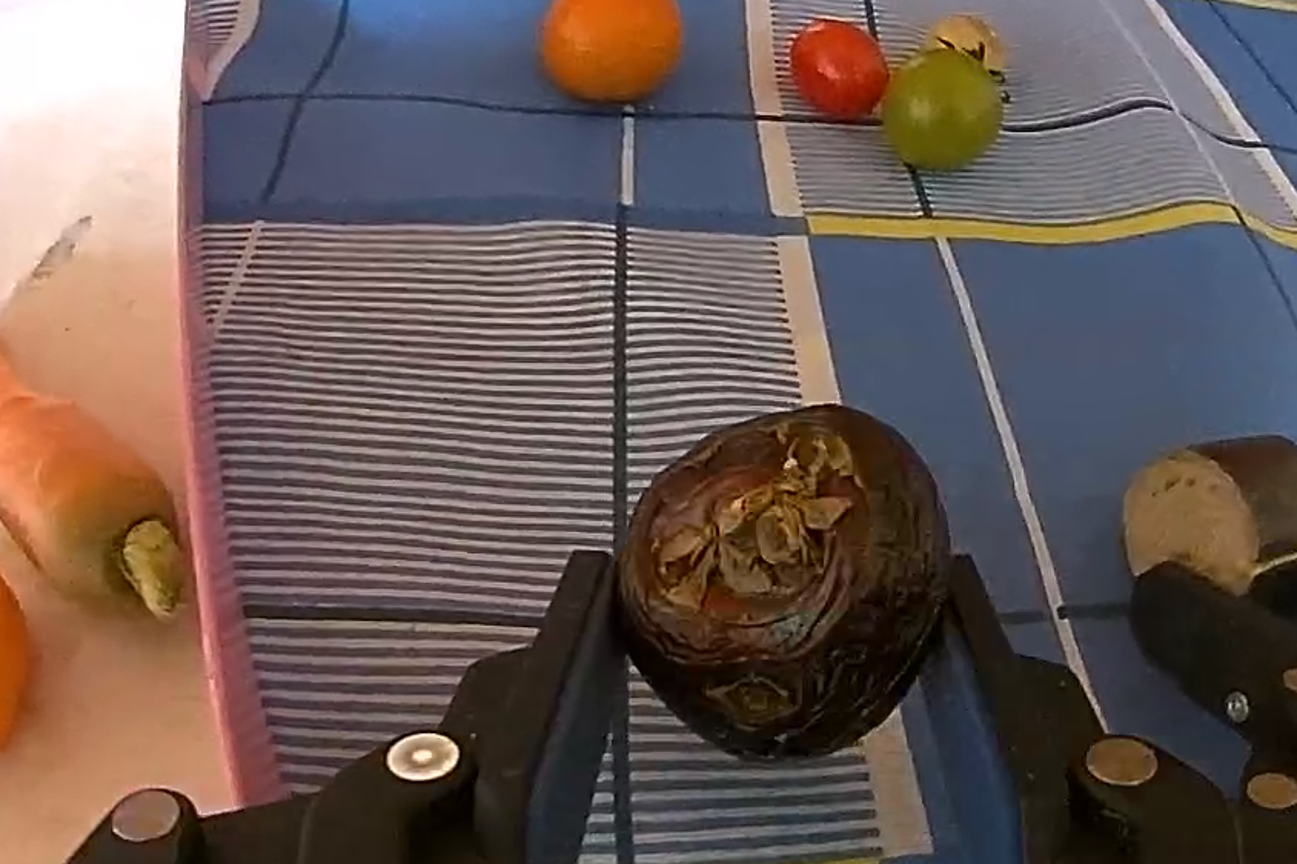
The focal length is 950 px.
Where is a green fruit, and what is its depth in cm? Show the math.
Location: (941, 100)
Endpoints: (882, 109), (1001, 109)
Apparent size = 1001 - 882 = 119 px
Actual size ≈ 3.2 cm
Distance from the camera = focal length * actual size / apparent size = 950 * 3.2 / 119 = 25.5 cm
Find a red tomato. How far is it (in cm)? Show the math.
Location: (838, 65)
Endpoints: (792, 69), (887, 69)
Apparent size = 887 - 792 = 95 px
Actual size ≈ 2.7 cm
Distance from the camera = focal length * actual size / apparent size = 950 * 2.7 / 95 = 27.0 cm
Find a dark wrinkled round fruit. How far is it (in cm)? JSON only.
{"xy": [787, 551], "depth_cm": 10.1}
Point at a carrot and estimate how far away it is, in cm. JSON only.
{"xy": [79, 503], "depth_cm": 12.1}
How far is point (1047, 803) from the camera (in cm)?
7.2
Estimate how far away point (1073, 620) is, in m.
0.162
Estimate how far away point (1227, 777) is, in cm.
14.0
